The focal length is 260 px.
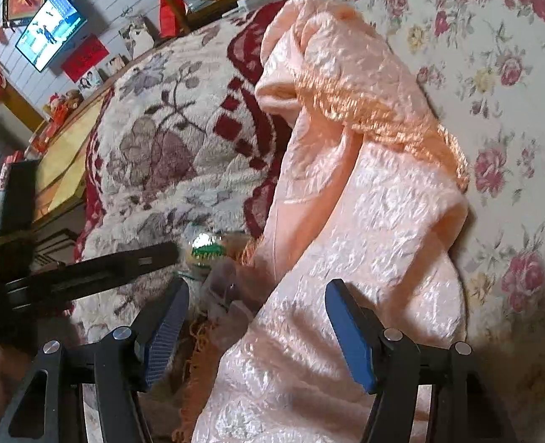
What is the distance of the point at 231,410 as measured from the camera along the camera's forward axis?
12.0cm

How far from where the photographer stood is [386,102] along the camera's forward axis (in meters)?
0.127

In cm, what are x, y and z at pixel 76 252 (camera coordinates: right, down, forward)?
(-35.1, 5.7, 36.7)

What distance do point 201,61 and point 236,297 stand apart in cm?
34.2

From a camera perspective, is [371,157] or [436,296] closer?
[436,296]

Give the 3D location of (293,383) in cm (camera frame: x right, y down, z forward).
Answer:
(1.2, 8.2, 11.2)

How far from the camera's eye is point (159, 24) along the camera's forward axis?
1.256m

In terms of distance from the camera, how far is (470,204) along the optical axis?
118 mm

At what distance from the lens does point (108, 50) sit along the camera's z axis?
4.363 ft

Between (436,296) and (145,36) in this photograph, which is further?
(145,36)

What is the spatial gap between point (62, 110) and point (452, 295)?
2.636 meters

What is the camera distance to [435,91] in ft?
0.460

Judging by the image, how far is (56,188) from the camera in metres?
0.548

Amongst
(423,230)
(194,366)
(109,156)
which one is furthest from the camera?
(109,156)

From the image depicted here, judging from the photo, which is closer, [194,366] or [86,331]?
[194,366]

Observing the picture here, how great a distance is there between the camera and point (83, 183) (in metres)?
0.485

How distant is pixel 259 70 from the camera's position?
279 millimetres

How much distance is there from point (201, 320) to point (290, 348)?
125 millimetres

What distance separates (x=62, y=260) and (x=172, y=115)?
37.22 inches

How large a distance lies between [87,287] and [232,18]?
0.488 metres

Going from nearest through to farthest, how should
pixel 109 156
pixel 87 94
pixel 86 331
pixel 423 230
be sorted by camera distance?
pixel 423 230 → pixel 86 331 → pixel 109 156 → pixel 87 94

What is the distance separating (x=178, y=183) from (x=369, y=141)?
28.9 cm

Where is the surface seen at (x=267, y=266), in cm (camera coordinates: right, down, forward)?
(-0.4, 3.7, 21.1)
